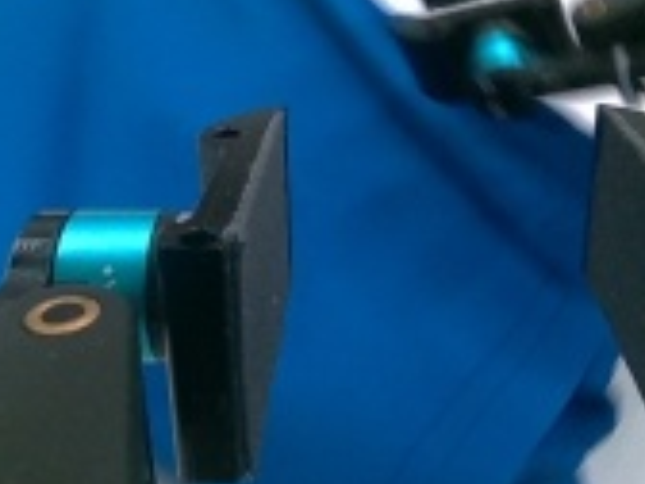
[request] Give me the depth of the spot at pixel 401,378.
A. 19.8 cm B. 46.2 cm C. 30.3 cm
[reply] A
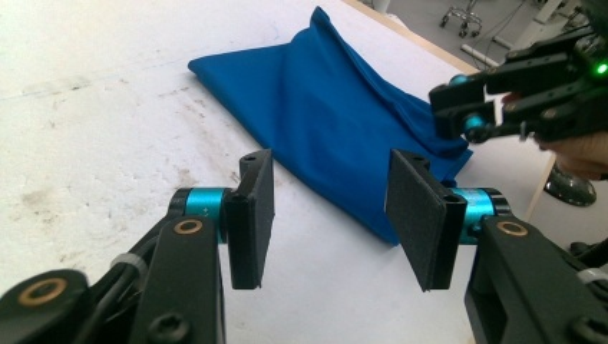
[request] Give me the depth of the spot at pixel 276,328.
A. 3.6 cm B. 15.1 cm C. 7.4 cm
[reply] B
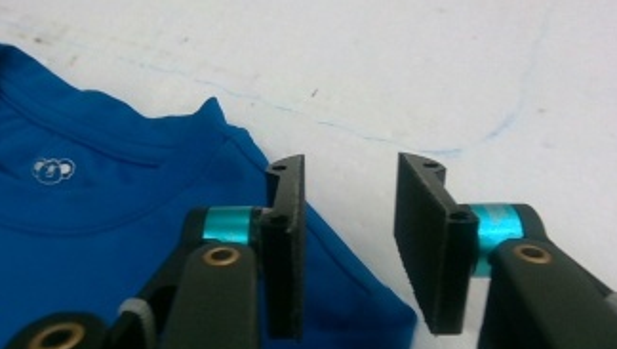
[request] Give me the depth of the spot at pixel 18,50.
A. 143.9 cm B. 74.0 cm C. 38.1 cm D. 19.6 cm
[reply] D
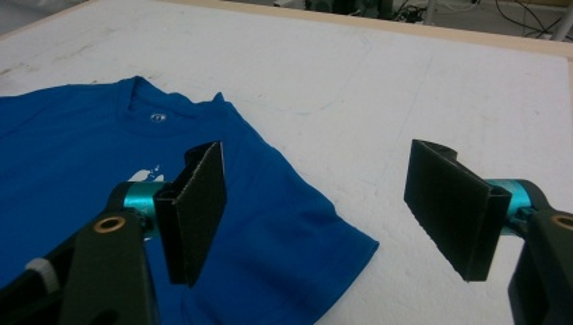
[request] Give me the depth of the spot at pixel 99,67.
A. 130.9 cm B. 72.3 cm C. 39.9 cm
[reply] C
